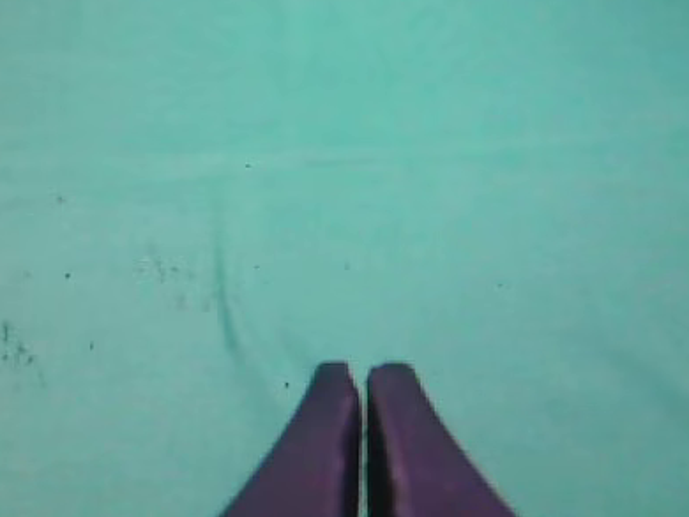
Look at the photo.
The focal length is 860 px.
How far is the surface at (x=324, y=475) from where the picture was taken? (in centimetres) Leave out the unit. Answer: 8.8
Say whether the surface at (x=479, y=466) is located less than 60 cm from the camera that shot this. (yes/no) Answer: yes
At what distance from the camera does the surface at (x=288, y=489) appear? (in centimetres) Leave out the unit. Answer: 8.5
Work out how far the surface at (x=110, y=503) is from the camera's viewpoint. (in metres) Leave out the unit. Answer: 0.275
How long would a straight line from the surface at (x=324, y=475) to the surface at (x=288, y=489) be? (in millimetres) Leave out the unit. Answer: 4
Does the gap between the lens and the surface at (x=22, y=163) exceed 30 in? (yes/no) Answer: no
